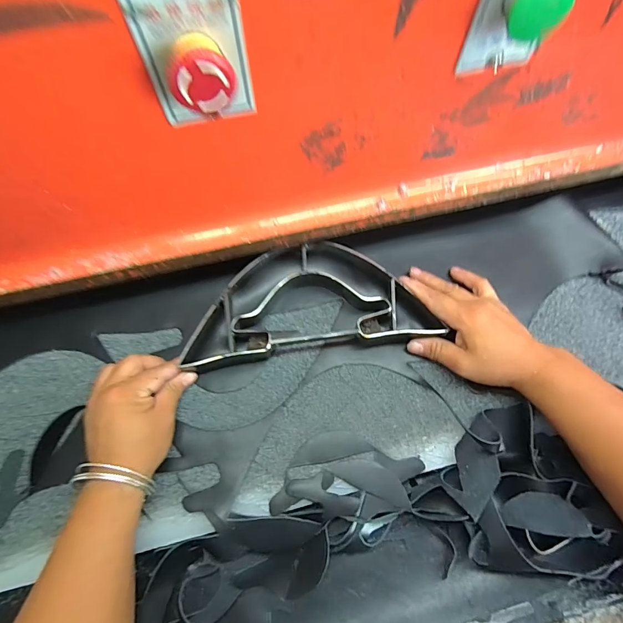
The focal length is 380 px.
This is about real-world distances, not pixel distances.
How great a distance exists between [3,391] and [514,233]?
58.1 cm

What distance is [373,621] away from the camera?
339mm

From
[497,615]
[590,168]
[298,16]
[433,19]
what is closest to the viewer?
[298,16]

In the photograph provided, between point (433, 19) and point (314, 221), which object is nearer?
point (433, 19)

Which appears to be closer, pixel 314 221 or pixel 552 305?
pixel 314 221

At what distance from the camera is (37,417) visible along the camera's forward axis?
0.382 meters

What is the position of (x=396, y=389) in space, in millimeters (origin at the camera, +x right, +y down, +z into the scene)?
(87, 80, 393)

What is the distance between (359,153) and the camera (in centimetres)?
34.0

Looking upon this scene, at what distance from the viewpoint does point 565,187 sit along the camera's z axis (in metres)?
0.429

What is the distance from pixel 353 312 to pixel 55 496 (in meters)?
0.334

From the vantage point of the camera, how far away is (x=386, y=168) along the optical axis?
37.2cm

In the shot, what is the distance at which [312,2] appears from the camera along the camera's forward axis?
0.219 meters

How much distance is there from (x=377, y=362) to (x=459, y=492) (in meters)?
0.139

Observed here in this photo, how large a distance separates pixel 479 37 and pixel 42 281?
0.414 meters

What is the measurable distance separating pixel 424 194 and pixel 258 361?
24.5cm

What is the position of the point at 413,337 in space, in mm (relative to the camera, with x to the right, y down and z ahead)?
(107, 27, 399)

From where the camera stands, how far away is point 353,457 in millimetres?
368

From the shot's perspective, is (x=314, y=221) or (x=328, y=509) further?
(x=314, y=221)

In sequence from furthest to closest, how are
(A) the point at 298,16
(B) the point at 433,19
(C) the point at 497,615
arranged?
(C) the point at 497,615 → (B) the point at 433,19 → (A) the point at 298,16

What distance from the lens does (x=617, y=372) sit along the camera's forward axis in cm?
40.2

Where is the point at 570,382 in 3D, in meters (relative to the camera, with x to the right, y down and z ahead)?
(0.223, 0.061, 0.330)

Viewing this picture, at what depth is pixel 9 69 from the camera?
215mm

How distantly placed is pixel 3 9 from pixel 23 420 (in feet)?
1.138
